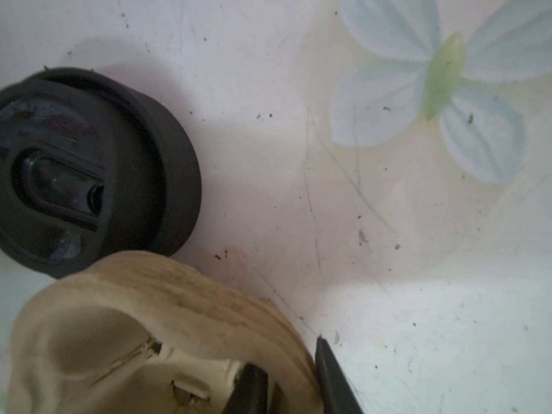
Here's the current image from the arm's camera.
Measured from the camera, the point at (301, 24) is 10.7cm away.
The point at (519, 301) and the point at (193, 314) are 14.5cm apart.
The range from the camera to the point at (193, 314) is 7.0cm.
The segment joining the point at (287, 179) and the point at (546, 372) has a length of 15.7cm.
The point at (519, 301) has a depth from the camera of 10.1cm.
